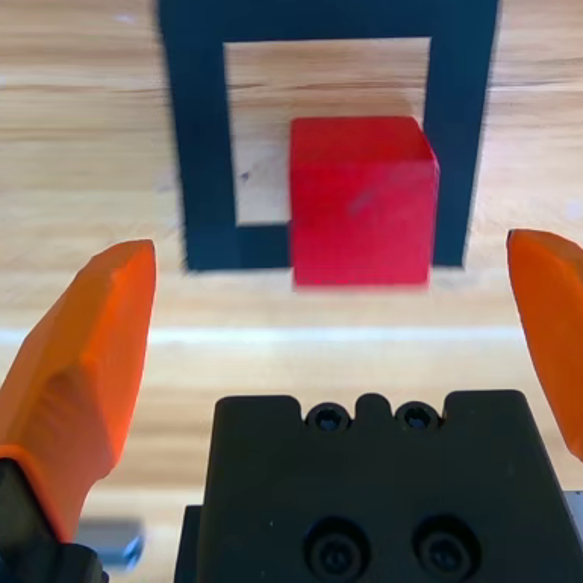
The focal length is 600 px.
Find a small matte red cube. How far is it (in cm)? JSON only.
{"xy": [362, 173], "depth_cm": 15.7}
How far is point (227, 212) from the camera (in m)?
0.210
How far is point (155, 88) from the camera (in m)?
0.190
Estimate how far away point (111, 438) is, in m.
0.104
